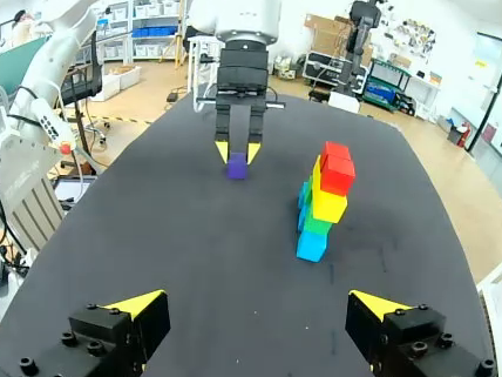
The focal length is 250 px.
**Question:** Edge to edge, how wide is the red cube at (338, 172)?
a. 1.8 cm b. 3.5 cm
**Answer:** b

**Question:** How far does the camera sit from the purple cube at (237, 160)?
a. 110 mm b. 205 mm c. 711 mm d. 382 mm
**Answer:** d

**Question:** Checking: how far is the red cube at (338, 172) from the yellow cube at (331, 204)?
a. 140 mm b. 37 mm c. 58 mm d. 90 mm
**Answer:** b

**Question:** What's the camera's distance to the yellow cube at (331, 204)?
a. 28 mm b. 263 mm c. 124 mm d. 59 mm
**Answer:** b

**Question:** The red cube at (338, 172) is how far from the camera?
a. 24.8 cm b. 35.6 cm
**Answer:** a

